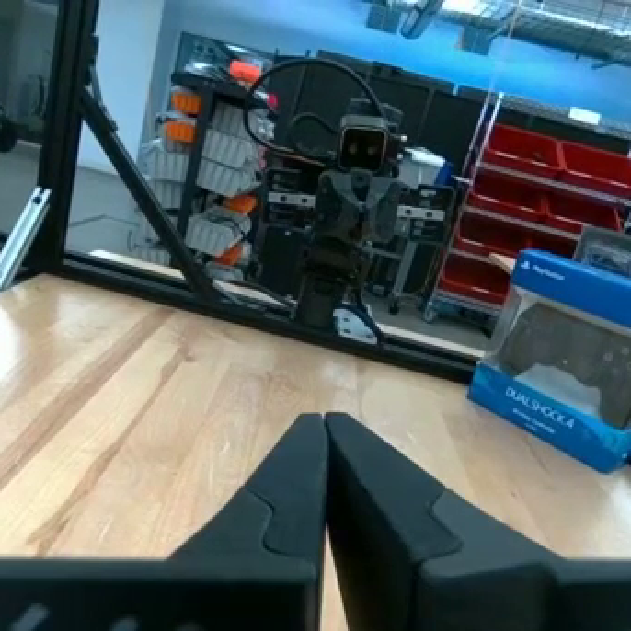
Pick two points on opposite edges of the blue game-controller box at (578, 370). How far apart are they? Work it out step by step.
True size ≈ 18.6 cm
Edges: (552, 443), (614, 274)
Size in the image = sqrt((614 - 552)^2 + (443 - 274)^2) = 180 px
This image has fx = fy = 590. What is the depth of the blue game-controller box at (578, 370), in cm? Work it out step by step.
Depth = focal length * true size / size in the image = 590 * 18.6 / 180 = 61.0 cm
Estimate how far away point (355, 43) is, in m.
4.865
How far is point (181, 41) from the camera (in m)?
4.753
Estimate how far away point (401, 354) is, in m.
0.750
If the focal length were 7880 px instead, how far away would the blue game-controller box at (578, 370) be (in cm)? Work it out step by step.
Depth = focal length * true size / size in the image = 7880 * 18.6 / 180 = 814.3 cm
